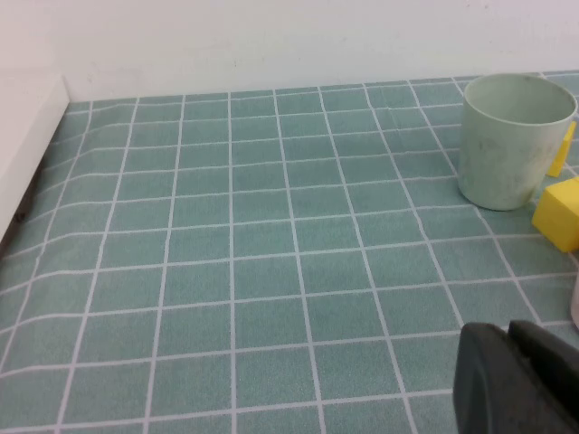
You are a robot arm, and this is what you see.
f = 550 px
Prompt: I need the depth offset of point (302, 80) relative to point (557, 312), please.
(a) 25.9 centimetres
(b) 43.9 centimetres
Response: a

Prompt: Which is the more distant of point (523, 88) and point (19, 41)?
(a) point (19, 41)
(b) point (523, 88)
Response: a

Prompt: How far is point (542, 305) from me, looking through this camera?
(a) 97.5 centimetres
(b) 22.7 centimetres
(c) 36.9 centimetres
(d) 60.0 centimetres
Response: c

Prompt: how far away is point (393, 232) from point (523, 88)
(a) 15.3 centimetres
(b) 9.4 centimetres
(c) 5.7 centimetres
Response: a

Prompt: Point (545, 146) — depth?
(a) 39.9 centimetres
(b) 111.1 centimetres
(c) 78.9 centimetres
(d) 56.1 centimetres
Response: a

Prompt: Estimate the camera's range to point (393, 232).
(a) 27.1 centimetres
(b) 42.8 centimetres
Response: b

